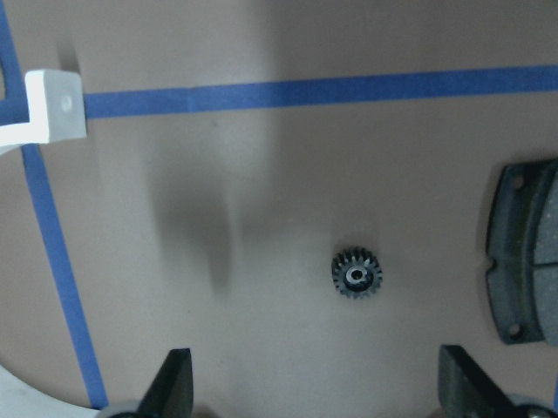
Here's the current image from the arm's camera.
<question>How far would my fingertips travel in a straight line to get to the small black bearing gear? In centimeters, please. Just the number.</question>
<answer>4.2</answer>
